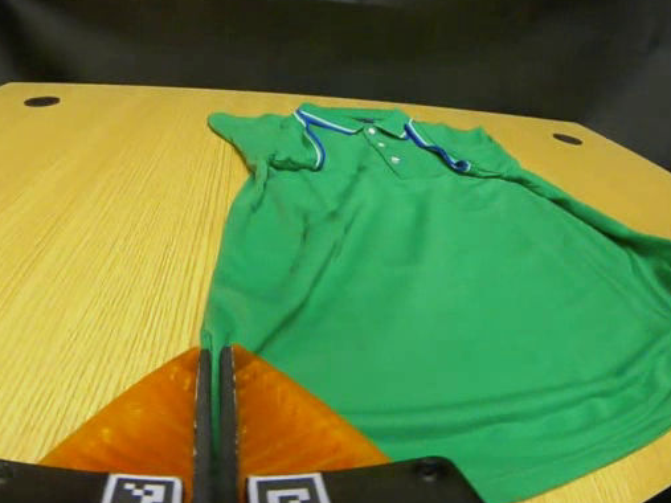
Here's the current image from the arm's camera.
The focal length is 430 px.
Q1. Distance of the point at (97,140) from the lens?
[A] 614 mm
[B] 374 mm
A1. [B] 374 mm

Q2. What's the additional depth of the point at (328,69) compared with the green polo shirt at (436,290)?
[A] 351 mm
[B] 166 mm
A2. [A] 351 mm

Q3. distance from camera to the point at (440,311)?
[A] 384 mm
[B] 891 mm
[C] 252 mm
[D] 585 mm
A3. [C] 252 mm

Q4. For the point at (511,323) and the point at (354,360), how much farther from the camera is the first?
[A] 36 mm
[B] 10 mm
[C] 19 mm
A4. [A] 36 mm

